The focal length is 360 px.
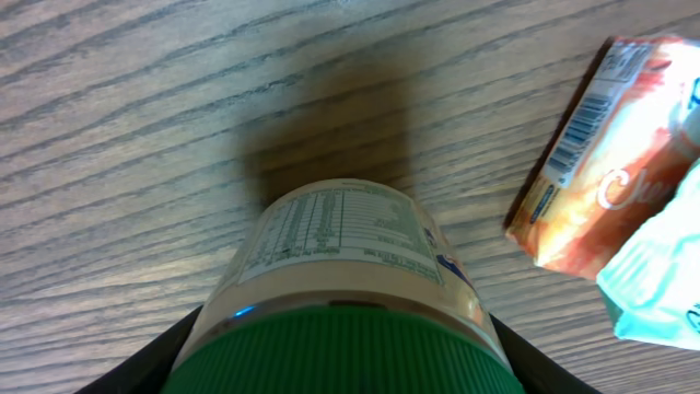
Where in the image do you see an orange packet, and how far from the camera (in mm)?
(597,164), 108 mm

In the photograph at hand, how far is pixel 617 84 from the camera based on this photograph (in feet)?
0.348

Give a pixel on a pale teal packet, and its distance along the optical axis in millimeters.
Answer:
(656, 290), 101 millimeters

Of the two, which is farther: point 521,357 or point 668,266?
point 668,266

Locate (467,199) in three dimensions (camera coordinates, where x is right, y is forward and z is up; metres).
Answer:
(0.045, 0.133, -0.002)

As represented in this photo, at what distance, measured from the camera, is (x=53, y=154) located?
121 millimetres

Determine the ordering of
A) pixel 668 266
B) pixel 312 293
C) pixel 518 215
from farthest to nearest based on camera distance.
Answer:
pixel 518 215
pixel 668 266
pixel 312 293

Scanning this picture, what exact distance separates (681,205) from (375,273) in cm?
9.2

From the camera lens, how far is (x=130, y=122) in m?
0.118

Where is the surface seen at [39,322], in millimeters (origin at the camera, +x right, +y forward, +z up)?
(-128, 147, -53)

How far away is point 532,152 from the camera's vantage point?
0.127 metres

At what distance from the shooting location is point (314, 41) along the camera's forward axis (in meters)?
0.111

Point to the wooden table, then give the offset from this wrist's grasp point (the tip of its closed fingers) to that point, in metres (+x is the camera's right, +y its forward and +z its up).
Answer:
(111,130), offset (-0.080, 0.024, 0.057)

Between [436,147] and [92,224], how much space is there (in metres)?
0.130

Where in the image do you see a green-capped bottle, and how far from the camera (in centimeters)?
[343, 246], 7.4 centimeters

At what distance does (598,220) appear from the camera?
0.365ft

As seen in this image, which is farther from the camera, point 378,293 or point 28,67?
point 28,67

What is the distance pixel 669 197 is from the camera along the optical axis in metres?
0.104

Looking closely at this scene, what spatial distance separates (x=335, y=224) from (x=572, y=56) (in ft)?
0.324

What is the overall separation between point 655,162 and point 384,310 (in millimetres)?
98

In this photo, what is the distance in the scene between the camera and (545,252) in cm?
11.8
